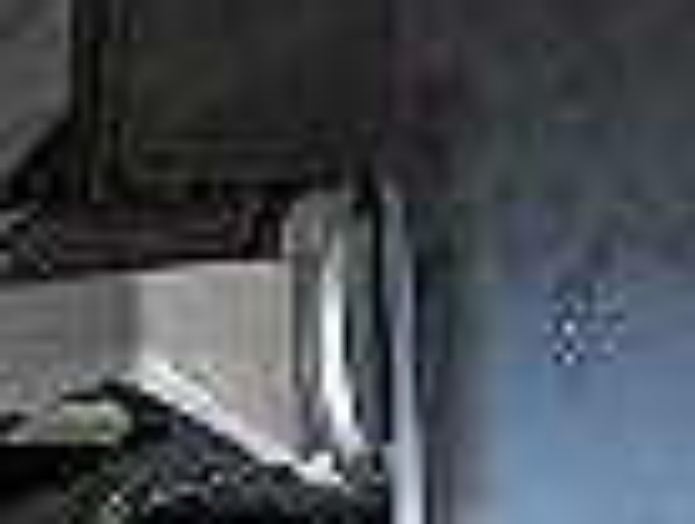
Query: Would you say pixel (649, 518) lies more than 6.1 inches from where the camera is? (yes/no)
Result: yes
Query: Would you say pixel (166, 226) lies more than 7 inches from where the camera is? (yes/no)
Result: yes
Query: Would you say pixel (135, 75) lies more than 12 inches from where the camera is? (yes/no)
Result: yes
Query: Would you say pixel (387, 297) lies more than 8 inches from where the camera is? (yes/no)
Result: yes
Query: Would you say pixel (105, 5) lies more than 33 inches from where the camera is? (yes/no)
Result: no
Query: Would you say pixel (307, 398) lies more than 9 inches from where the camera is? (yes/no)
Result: yes
